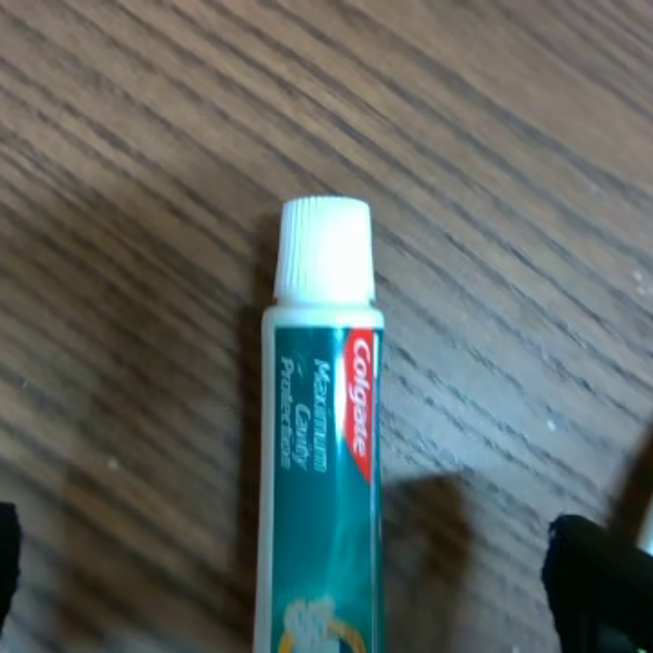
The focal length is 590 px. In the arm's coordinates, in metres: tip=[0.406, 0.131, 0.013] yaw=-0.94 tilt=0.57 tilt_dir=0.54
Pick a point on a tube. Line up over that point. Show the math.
Tube: at (320, 537)
Going straight down, the gripper lands at: (273, 536)
Offset right in the picture: about 0.008 m
Offset up in the picture: about 0.000 m
Picture right, in the arm's axes = (cos(yaw), sin(yaw)) = (cos(-0.94), sin(-0.94)) = (0.590, -0.808)
Picture up, in the arm's axes = (-sin(yaw), cos(yaw)) = (0.808, 0.590)
Move = offset right * picture right + offset up * picture up = 0.008 * (0.590, -0.808) + 0.000 * (0.808, 0.590) = (0.005, -0.006) m
Target = tip + move = (0.406, 0.131) + (0.005, -0.006) = (0.411, 0.125) m
Distance to move = sqrt(0.005^2 + (-0.006)^2) = 0.008 m
Lined up before the move (within 0.02 m)? 0.008 < 0.02, so yes
